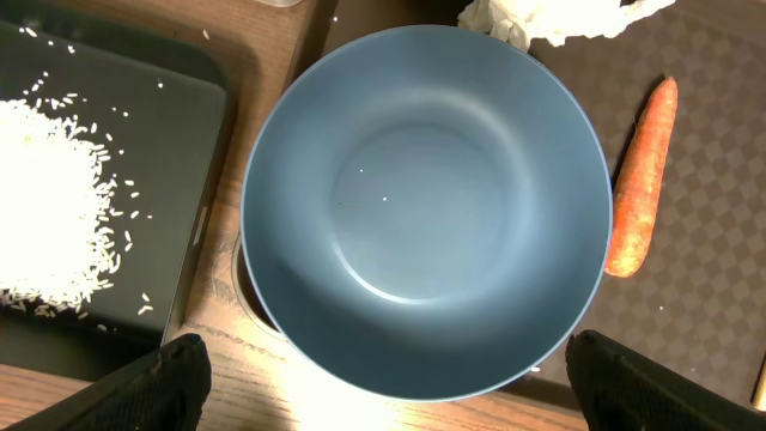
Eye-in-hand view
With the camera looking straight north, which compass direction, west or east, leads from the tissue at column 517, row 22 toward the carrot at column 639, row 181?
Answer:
East
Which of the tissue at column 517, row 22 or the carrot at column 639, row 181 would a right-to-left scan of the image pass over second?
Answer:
The tissue
